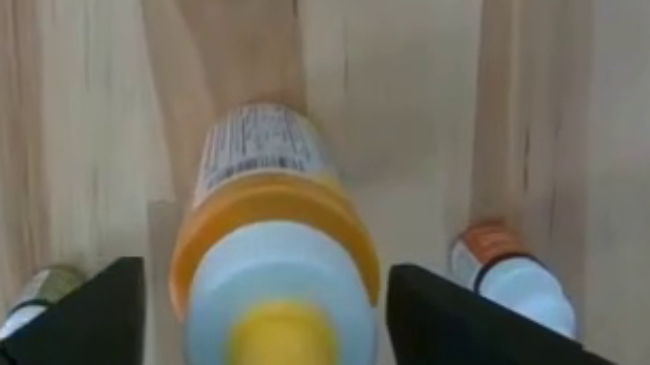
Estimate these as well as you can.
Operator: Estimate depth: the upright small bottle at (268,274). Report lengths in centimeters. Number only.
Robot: 9.2
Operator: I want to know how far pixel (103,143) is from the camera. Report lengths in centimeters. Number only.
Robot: 17.8
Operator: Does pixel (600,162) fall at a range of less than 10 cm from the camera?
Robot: No
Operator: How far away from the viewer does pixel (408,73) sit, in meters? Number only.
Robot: 0.182
